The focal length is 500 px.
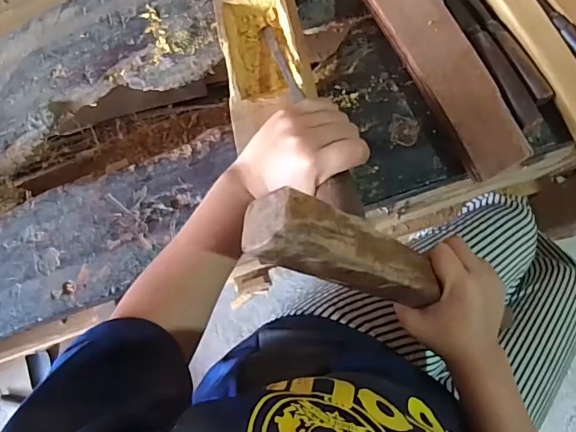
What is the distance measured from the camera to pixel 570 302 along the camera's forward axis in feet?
2.083

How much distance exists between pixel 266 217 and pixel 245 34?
281 mm

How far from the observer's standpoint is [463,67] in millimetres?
487

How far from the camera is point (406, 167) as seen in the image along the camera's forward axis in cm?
51.3

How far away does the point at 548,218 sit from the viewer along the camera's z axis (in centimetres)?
87.0

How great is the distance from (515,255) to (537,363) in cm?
15.2

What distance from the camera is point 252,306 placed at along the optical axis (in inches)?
46.65

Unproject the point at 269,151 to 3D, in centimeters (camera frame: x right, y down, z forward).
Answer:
(-1.5, -5.5, 41.7)

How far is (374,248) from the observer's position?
0.353 metres

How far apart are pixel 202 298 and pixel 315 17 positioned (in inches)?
13.90

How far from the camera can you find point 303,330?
1.613 feet

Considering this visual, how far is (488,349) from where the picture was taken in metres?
0.394

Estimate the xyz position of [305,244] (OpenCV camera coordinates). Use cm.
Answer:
(1.2, 1.8, 32.0)

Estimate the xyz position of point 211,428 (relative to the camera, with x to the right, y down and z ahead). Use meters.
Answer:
(-0.040, 0.108, 0.234)

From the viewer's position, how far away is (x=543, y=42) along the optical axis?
486 mm
